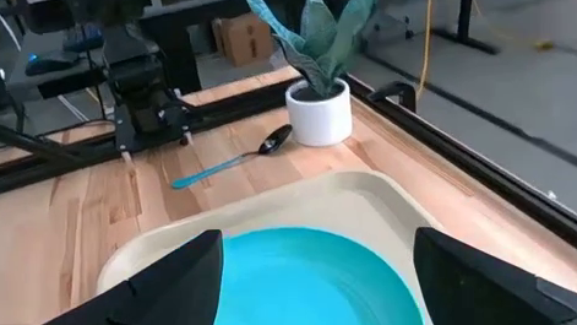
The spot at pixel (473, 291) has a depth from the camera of 7.7 cm.
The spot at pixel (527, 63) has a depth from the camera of 265.2 cm.
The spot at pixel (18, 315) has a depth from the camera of 41.1 cm.
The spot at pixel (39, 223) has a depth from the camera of 54.3 cm.
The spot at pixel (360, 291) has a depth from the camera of 37.0 cm.
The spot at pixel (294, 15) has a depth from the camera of 106.4 cm.
